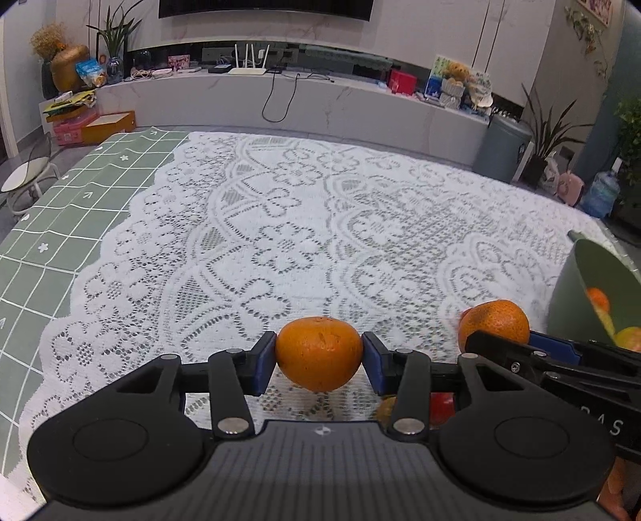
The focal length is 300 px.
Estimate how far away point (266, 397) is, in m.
0.173
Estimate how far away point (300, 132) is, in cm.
152.1
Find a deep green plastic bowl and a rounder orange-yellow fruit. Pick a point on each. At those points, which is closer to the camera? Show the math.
Deep green plastic bowl: pixel (566, 322), depth ≈ 19.0 cm
Rounder orange-yellow fruit: pixel (319, 351), depth ≈ 12.7 cm
Compare the depths: 12.7 < 19.0
Answer: rounder orange-yellow fruit
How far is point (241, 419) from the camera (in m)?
0.064
